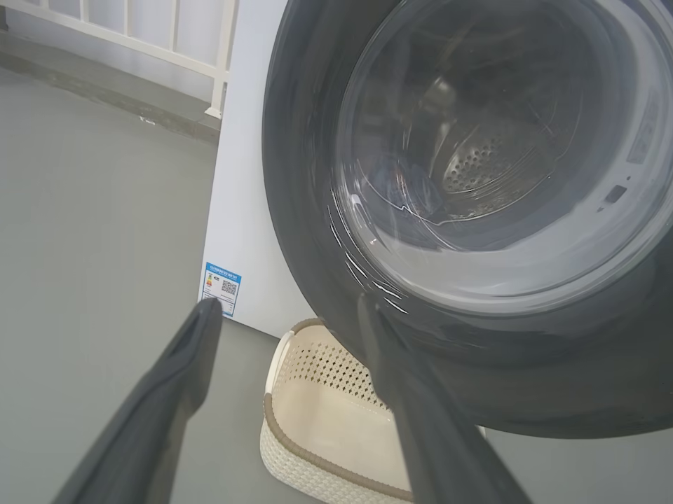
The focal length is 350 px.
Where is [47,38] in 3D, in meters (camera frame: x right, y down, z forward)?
(-1.050, -0.785, 1.088)

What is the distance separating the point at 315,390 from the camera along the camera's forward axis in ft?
1.889

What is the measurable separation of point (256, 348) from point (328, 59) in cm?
46.9

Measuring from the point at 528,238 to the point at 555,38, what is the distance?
22.8cm

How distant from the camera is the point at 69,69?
1.035 meters

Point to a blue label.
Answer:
(221, 288)

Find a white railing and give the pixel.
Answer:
(132,34)

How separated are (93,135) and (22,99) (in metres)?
0.342

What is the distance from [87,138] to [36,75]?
49.3 centimetres

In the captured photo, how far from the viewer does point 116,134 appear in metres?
0.992

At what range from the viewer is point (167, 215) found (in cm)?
79.4

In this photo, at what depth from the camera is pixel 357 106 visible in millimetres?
400

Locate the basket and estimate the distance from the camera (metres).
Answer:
(321, 412), 0.557 metres

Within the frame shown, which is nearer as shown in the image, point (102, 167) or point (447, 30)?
point (447, 30)

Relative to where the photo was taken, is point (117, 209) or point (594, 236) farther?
point (117, 209)

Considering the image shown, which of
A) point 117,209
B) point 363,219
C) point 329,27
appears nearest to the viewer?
point 329,27

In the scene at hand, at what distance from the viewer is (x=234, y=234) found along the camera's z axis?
503mm

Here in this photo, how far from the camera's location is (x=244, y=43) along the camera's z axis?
377mm

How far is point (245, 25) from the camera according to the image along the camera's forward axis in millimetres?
359

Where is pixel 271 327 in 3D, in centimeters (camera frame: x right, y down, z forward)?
(-11.3, 13.3, 59.8)
